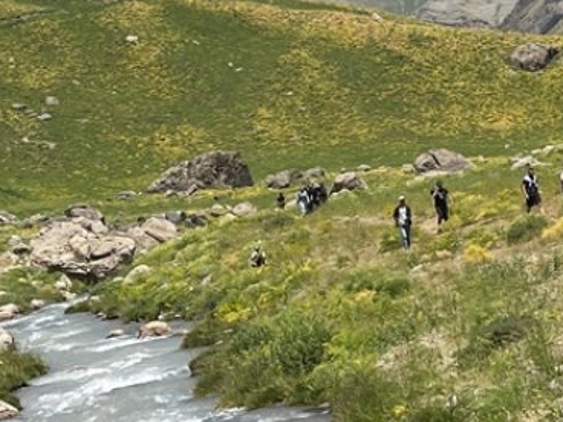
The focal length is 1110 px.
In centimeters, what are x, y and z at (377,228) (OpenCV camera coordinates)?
(309, 57, 3513)

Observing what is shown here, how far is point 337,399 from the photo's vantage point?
17904 millimetres

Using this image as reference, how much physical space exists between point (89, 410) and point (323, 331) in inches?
183

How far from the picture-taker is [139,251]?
1802 inches

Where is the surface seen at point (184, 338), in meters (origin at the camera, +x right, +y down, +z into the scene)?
(-2.28, 3.12, 27.37)

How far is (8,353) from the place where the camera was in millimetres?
27471

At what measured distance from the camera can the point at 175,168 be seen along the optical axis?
6857cm

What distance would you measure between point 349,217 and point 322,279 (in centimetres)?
1118

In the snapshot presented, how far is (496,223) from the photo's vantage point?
30118mm

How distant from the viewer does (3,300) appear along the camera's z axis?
38840 mm

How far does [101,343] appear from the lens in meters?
29.3

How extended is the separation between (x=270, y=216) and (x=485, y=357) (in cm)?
2650

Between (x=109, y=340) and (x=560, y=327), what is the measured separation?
15.4 meters

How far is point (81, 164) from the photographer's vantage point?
79.7 meters

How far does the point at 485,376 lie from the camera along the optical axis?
624 inches

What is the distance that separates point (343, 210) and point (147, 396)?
67.6 ft

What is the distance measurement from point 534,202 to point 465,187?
487 inches

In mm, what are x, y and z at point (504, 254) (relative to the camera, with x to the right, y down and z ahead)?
(5331, 1039, 25964)
